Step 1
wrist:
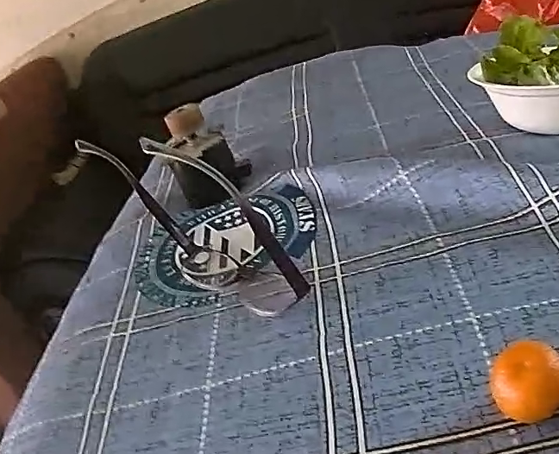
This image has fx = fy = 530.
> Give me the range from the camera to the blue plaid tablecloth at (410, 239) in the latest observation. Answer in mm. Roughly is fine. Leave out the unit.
356
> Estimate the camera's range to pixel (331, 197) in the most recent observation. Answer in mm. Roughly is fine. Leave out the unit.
433
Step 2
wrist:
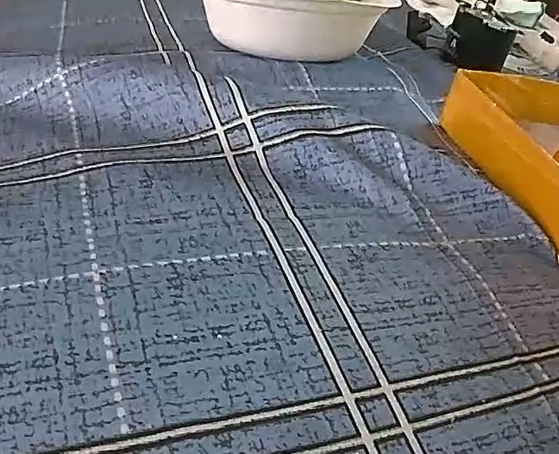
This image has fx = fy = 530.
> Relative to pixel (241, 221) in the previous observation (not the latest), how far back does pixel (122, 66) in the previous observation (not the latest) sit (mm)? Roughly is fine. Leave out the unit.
1221
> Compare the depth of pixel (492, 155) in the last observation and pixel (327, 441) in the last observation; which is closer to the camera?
pixel (327, 441) in the last observation
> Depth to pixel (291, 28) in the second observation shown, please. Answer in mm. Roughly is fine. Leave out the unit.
333
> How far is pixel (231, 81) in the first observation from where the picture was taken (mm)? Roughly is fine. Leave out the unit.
1603
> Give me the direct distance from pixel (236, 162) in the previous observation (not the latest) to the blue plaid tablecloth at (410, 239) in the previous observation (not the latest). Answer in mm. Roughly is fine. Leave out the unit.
222
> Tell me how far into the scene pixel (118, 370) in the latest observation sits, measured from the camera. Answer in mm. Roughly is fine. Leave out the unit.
158
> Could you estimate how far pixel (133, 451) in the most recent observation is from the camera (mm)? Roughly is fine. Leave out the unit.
137
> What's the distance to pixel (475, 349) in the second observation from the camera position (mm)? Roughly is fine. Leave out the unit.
192
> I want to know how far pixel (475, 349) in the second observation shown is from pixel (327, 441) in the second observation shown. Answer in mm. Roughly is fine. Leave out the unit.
77
